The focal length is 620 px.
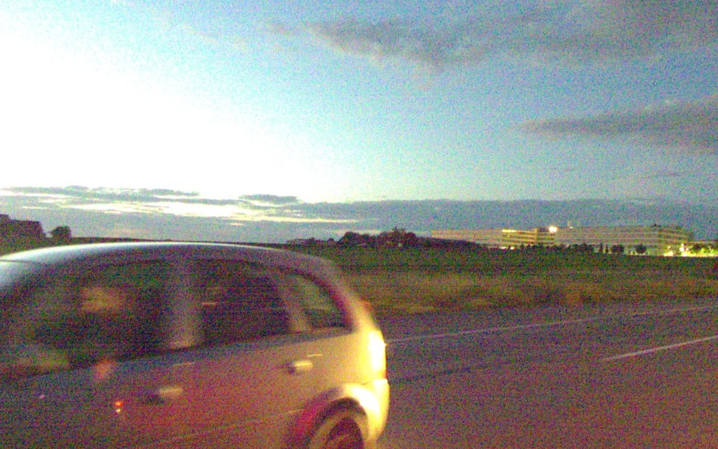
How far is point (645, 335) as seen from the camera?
46.6 ft

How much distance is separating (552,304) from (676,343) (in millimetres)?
11596

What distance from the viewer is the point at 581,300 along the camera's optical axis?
88.2 feet

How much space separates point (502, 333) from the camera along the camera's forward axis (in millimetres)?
14026

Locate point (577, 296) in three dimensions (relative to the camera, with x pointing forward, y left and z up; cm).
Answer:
(2722, -924, -303)

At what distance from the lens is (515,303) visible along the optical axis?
77.8 ft

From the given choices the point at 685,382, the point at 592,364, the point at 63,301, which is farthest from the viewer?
the point at 592,364

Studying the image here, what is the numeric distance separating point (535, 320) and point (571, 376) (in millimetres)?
9015

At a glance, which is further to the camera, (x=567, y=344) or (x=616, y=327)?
(x=616, y=327)

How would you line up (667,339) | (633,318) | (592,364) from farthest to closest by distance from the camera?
(633,318) → (667,339) → (592,364)

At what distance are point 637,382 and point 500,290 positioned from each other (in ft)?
50.5

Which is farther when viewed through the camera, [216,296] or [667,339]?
[667,339]

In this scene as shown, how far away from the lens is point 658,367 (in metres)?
9.61

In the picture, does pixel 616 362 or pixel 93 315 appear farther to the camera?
pixel 616 362

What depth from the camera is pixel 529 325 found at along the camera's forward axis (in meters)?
16.0

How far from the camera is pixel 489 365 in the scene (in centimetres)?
963

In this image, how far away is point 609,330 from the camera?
15.2m

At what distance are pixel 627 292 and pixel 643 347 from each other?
807 inches

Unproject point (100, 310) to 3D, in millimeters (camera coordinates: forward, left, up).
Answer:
(2974, 1287, -413)

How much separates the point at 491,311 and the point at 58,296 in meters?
18.2

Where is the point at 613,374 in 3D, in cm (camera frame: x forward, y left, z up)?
(899, -355, -204)

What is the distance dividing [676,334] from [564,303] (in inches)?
427

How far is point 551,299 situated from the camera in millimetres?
25710
